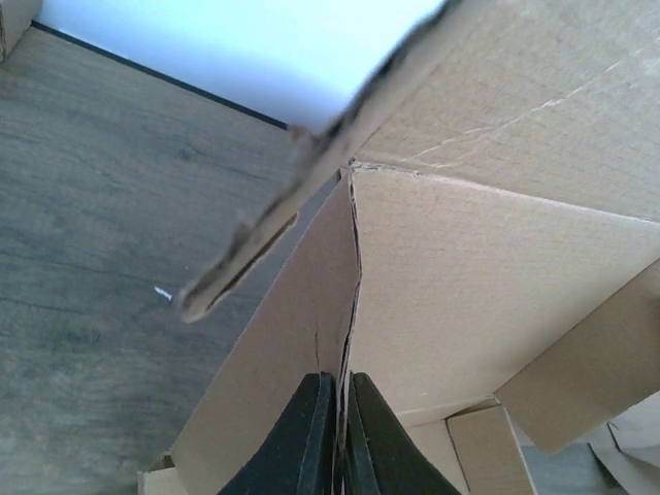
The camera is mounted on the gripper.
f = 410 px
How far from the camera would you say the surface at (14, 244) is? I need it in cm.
About 26.0 cm.
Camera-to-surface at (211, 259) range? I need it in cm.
Approximately 33.1 cm.
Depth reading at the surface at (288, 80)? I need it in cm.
Approximately 45.9 cm.
